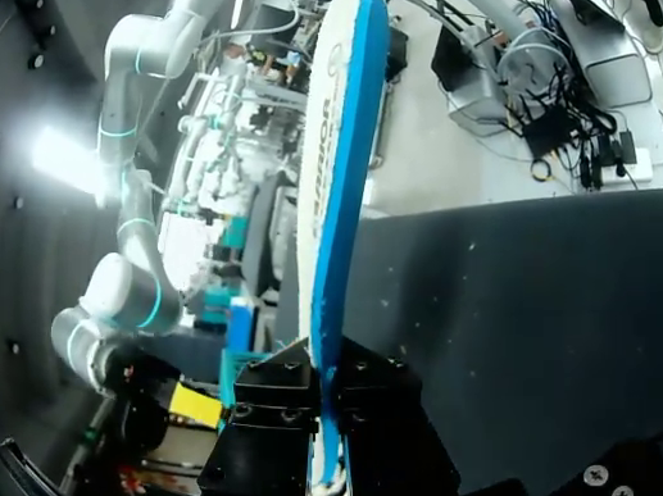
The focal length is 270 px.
Tell me the distance from the camera to point [386, 173]. Reply in plain English. -> The estimated depth of point [386, 173] from the camera is 5.7 feet.
Range to point [459, 386]? Reply in plain English. -> The camera sees point [459, 386] at a depth of 0.6 feet.
How far apart are point [386, 173] and point [399, 153] in real space, point to point? Reply in plain English. -> Point [399, 153] lies at a distance from point [386, 173] of about 0.6 feet.
Could you estimate how far point [482, 278] is from the camera? Reply in plain English. -> Point [482, 278] is at a depth of 0.7 feet.
Hey, which is nearer the camera, point [399, 153] or point [349, 301]? Reply in plain English. -> Of point [399, 153] and point [349, 301], the lower depth value goes to point [349, 301].
Give the depth of point [289, 140] relative to the camera. Reply in plain English. -> From the viewpoint of this photo, point [289, 140] is 11.6 feet away.
In this picture, how far from the camera is point [286, 60]? Reply in plain English. -> As far as I can tell, point [286, 60] is 6.7 feet from the camera.
Point [482, 278] from point [349, 301], distance? Reply in plain English. -> The actual distance between point [482, 278] and point [349, 301] is close to 0.8 feet.
